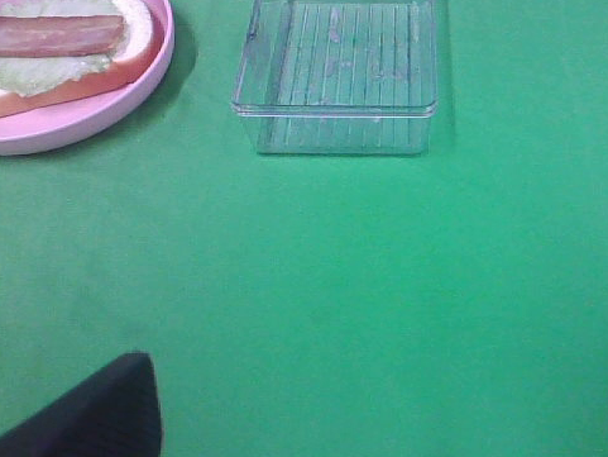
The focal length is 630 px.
Wrist image vertical direction from the gripper's centerline for the sandwich seen at (72, 43):
up
distance camera to the sandwich seen at (72, 43):
0.469 m
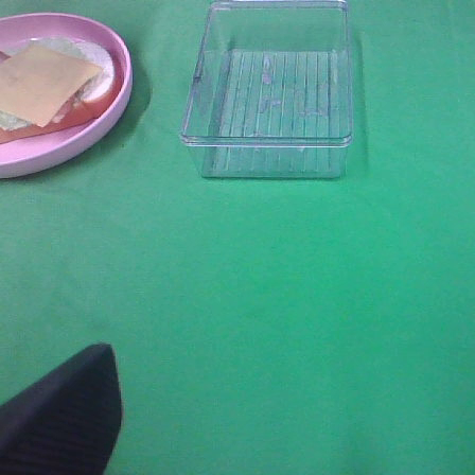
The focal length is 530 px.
distance camera to the plate seen at (33, 154):
0.426 m
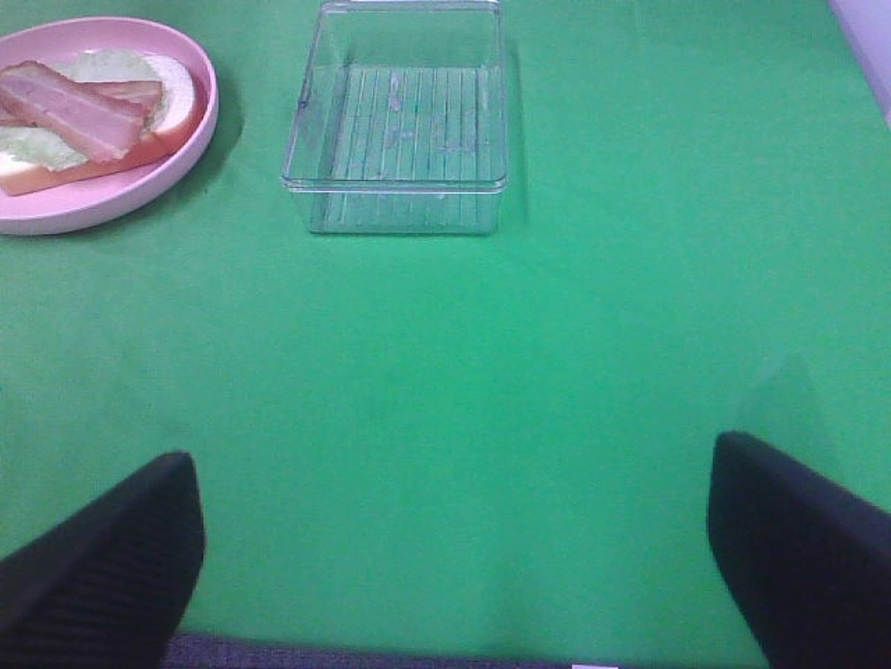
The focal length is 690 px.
distance camera to the bacon strip seen at (98, 124):
0.463 m
